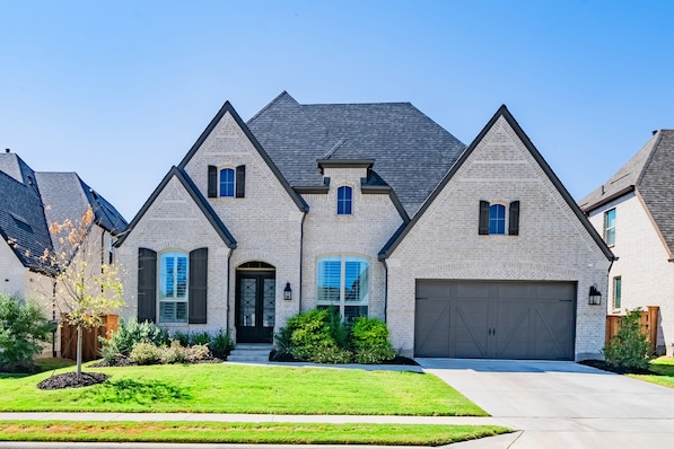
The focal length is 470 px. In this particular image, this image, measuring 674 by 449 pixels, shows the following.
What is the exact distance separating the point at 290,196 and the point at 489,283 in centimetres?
765

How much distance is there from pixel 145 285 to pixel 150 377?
5.36m

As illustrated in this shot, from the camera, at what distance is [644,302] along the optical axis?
21484mm

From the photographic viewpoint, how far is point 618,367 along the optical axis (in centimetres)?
1482

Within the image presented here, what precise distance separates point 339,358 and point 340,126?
33.8 ft

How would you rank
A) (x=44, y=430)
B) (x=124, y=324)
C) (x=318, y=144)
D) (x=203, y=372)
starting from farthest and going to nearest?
(x=318, y=144) → (x=124, y=324) → (x=203, y=372) → (x=44, y=430)

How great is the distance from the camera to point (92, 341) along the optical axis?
52.8 feet

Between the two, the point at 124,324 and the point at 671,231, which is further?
the point at 671,231

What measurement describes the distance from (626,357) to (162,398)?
45.0ft

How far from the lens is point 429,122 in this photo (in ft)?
69.1

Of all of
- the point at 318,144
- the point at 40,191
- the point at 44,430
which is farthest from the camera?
the point at 40,191

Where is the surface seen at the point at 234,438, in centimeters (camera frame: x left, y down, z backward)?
(163, 340, -744)

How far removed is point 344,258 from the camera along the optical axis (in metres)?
17.2

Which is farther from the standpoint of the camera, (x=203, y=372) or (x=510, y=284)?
(x=510, y=284)

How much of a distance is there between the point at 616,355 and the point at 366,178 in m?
10.1

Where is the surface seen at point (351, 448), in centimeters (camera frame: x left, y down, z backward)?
(-23, 343, -716)

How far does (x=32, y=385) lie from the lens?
11099 millimetres

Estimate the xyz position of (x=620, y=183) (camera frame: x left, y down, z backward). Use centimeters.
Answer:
(-1458, -212, -2409)

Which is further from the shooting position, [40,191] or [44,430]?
[40,191]

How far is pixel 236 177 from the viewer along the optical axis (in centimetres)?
1702

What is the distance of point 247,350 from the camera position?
1585 cm

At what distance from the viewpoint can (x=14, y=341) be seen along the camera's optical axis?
13.8 meters

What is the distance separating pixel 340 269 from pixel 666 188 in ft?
52.9
